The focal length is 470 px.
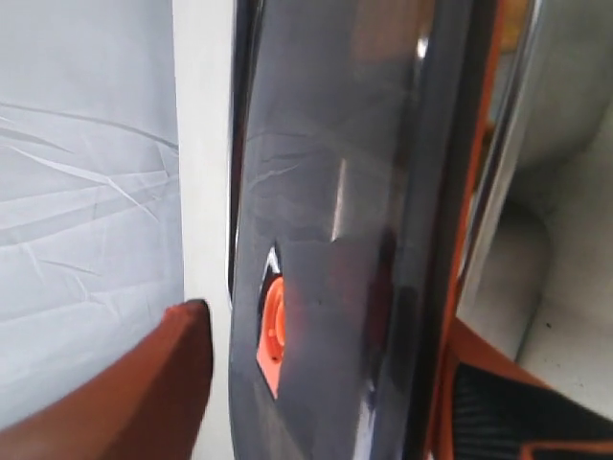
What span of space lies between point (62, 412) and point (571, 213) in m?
0.15

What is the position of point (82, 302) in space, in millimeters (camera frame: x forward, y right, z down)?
(625, -292, 123)

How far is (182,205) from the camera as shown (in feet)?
1.88

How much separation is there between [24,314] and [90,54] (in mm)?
330

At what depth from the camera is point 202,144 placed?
0.48 m

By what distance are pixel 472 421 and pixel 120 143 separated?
578 mm

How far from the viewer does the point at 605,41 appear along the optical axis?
0.14 meters

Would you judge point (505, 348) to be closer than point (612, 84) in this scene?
No

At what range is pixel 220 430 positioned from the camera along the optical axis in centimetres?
55.1

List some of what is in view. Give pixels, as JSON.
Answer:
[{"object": "lid", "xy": [326, 144]}]

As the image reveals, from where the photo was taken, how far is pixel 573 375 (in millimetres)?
162

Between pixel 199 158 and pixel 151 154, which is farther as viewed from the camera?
pixel 151 154

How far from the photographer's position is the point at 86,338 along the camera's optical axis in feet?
2.13

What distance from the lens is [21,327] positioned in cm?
59.8

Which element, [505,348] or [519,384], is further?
[505,348]

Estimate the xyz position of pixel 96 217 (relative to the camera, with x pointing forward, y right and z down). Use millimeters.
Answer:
(599, -264, 11)

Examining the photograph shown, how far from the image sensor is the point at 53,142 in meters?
0.55

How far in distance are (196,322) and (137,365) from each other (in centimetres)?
1.9
